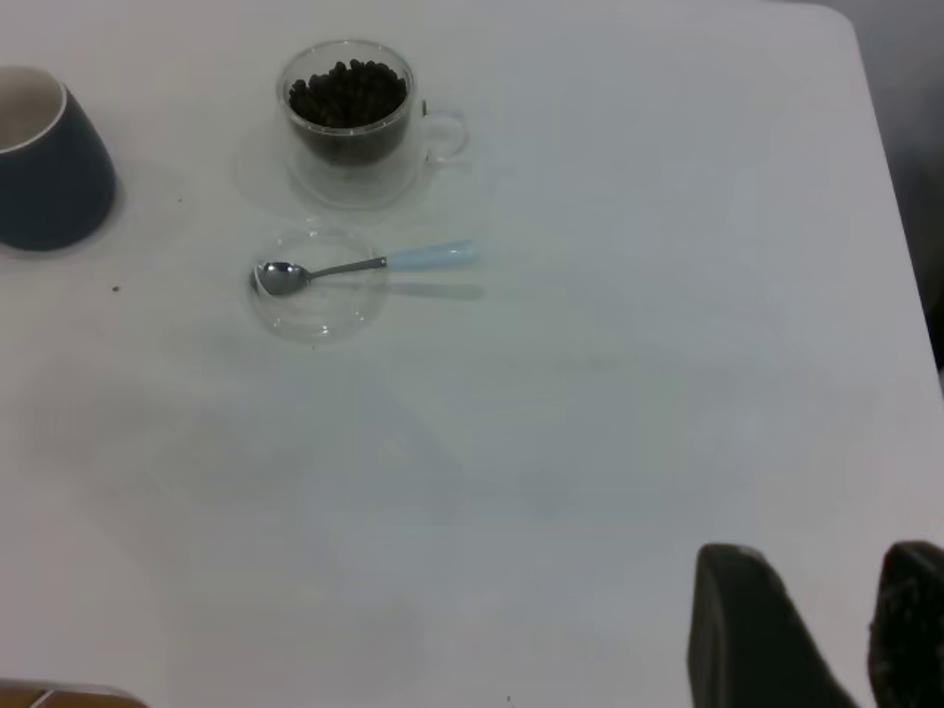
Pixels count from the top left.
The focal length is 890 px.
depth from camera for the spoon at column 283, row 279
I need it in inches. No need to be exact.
Its depth is about 23 in.
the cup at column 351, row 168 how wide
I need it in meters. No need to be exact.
roughly 0.11 m
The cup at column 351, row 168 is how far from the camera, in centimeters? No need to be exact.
Approximately 60 cm.
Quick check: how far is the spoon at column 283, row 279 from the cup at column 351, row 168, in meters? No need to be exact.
They're about 0.09 m apart.
